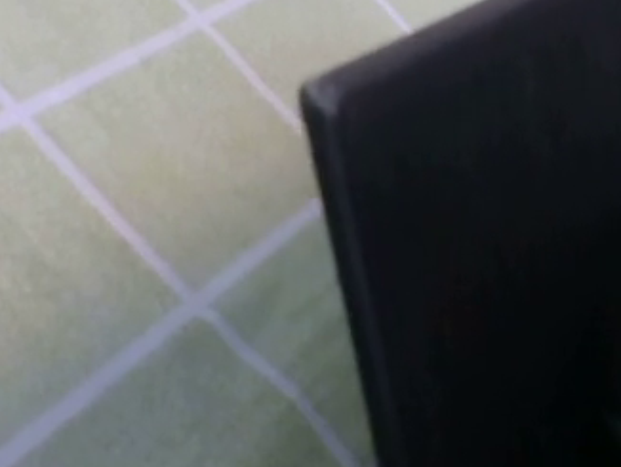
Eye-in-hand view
What's the camera's distance to the point at (218, 35)? I need it in mm.
206
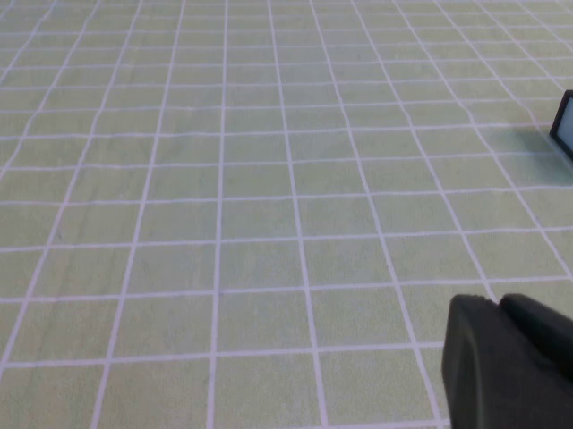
What's the camera's distance to the point at (48, 280)? I need it in mm.
299
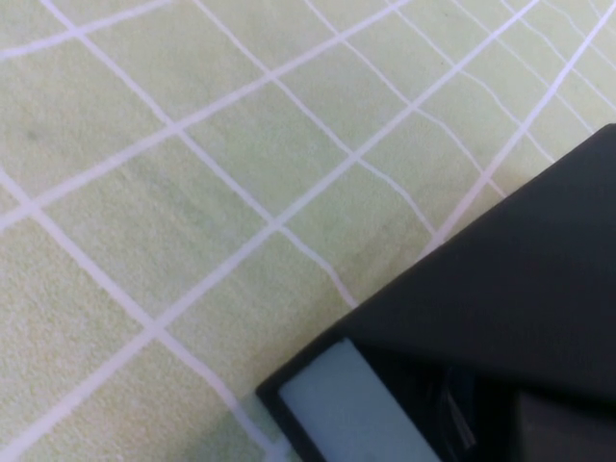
What's the camera's distance to the point at (529, 397)? I need it in mm.
87
